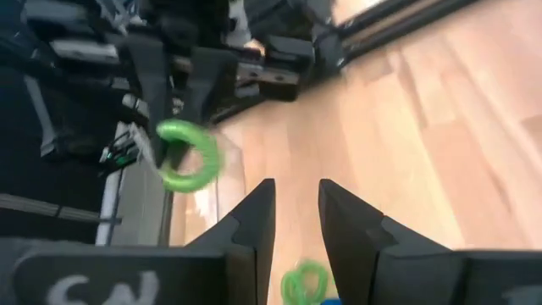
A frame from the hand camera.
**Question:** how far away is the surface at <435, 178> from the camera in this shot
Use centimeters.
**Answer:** 32.6cm, roughly.

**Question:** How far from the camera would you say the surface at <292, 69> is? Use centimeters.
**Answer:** 20.8cm, roughly.

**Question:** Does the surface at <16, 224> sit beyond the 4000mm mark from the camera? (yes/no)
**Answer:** no

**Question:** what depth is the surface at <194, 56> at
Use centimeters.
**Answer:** 17.8cm.

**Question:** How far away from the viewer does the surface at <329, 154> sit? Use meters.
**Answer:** The surface at <329, 154> sits about 0.417m away.

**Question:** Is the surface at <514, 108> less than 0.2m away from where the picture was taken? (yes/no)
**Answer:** no

